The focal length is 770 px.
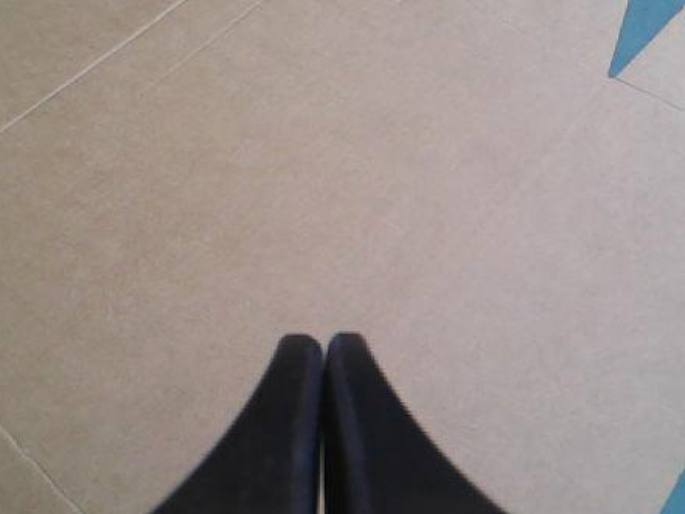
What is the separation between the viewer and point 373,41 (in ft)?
1.161

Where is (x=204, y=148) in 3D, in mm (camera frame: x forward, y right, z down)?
(318, -58, -46)

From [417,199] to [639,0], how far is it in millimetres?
167

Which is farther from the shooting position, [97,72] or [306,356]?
[97,72]

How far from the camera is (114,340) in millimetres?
275

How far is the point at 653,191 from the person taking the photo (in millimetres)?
321

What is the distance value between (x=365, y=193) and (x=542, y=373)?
0.096 metres

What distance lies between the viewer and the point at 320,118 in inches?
12.97

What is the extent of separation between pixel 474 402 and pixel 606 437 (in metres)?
0.044

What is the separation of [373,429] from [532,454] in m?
0.189

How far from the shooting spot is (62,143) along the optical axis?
0.315m

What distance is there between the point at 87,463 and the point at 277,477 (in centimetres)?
19.4

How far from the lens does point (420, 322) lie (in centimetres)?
28.6

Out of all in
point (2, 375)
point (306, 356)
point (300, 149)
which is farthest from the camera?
point (300, 149)

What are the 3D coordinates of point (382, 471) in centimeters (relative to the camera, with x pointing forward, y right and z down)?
(8.3, 0.4, 2.2)

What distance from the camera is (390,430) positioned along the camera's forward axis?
0.091 metres

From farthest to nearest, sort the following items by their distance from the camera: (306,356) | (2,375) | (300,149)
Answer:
(300,149), (2,375), (306,356)

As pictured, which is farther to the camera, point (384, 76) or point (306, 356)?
point (384, 76)

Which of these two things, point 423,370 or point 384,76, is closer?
point 423,370

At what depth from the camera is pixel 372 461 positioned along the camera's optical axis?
85 millimetres

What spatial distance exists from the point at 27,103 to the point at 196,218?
97 mm

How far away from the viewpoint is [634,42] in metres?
0.362

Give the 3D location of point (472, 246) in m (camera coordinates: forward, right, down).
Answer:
(0.303, 0.051, -0.004)
